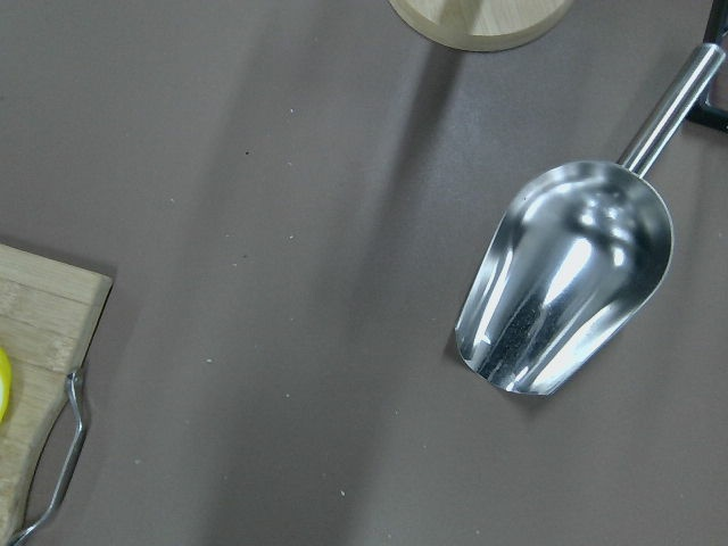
Length of the straight line joining the surface at (126, 279) and the surface at (17, 356)? Reply in plain English.
=> roughly 7.8 cm
Give me the range from the camera to the surface at (502, 336). Reply in plain English.
=> It's roughly 31.2 cm from the lens.
How distant is the surface at (430, 503) from the surface at (117, 96)? Reply in plain English.
=> Roughly 34.3 cm.
